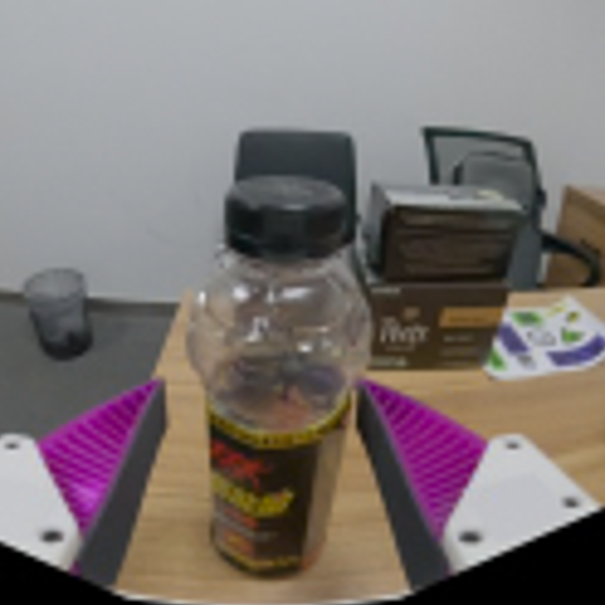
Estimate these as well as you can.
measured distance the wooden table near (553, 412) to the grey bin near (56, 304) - 5.2 ft.
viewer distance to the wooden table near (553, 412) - 1.2 ft.
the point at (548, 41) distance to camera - 4.4 ft.
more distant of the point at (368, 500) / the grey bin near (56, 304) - The grey bin near (56, 304).
